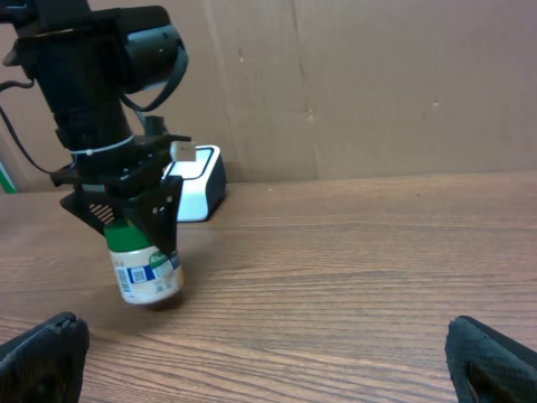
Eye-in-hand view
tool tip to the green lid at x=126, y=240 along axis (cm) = 22.5
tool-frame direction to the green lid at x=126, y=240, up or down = down
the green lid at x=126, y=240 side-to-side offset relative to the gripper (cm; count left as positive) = 14.2
